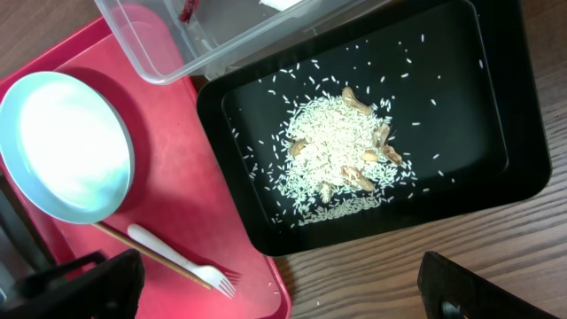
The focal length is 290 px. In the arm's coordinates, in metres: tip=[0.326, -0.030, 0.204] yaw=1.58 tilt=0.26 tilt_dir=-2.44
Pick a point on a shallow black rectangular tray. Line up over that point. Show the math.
Shallow black rectangular tray: pixel (481, 128)
Where the gripper would land: (316, 147)
Error right in the picture ≈ 0.151 m
Error up in the picture ≈ 0.023 m
Picture right, in the arm's axes = (cos(yaw), sin(yaw)) = (cos(1.58), sin(1.58)) = (-0.009, 1.000)
Picture up, in the arm's axes = (-sin(yaw), cos(yaw)) = (-1.000, -0.009)
Move = error right × picture right + error up × picture up = 0.151 × (-0.009, 1.000) + 0.023 × (-1.000, -0.009) = (-0.024, 0.151) m
Goal = tip + move = (0.326, -0.030) + (-0.024, 0.151) = (0.302, 0.121) m
Distance to move = √((-0.024)² + 0.151²) = 0.153 m
Lined up before the move (within 0.02 m)? 0.153 ≥ 0.02, so no
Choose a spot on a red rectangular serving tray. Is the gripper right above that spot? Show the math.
Red rectangular serving tray: pixel (178, 203)
Where the gripper would land: (316, 147)
Error right in the picture ≈ -0.164 m
Error up in the picture ≈ -0.075 m
Picture right, in the arm's axes = (cos(yaw), sin(yaw)) = (cos(1.58), sin(1.58)) = (-0.009, 1.000)
Picture up, in the arm's axes = (-sin(yaw), cos(yaw)) = (-1.000, -0.009)
Move = error right × picture right + error up × picture up = -0.164 × (-0.009, 1.000) + (-0.075) × (-1.000, -0.009) = (0.076, -0.163) m
Goal = tip + move = (0.326, -0.030) + (0.076, -0.163) = (0.402, -0.193) m
Distance to move = √(0.076² + (-0.163)²) = 0.180 m
Lined up (within 0.02 m)? 0.180 ≥ 0.02, so no
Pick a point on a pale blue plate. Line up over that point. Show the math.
Pale blue plate: pixel (66, 142)
Where the gripper would land: (316, 147)
Error right in the picture ≈ -0.308 m
Error up in the picture ≈ -0.005 m
Picture right, in the arm's axes = (cos(yaw), sin(yaw)) = (cos(1.58), sin(1.58)) = (-0.009, 1.000)
Picture up, in the arm's axes = (-sin(yaw), cos(yaw)) = (-1.000, -0.009)
Move = error right × picture right + error up × picture up = -0.308 × (-0.009, 1.000) + (-0.005) × (-1.000, -0.009) = (0.008, -0.308) m
Goal = tip + move = (0.326, -0.030) + (0.008, -0.308) = (0.334, -0.338) m
Distance to move = √(0.008² + (-0.308)²) = 0.308 m
Lined up before the move (within 0.02 m)? 0.308 ≥ 0.02, so no
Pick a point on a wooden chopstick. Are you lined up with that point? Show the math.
Wooden chopstick: pixel (107, 229)
Where the gripper would land: (316, 147)
Error right in the picture ≈ -0.265 m
Error up in the picture ≈ -0.119 m
Picture right, in the arm's axes = (cos(yaw), sin(yaw)) = (cos(1.58), sin(1.58)) = (-0.009, 1.000)
Picture up, in the arm's axes = (-sin(yaw), cos(yaw)) = (-1.000, -0.009)
Move = error right × picture right + error up × picture up = -0.265 × (-0.009, 1.000) + (-0.119) × (-1.000, -0.009) = (0.121, -0.264) m
Goal = tip + move = (0.326, -0.030) + (0.121, -0.264) = (0.447, -0.294) m
Distance to move = √(0.121² + (-0.264)²) = 0.290 m
Lined up (within 0.02 m)? 0.290 ≥ 0.02, so no
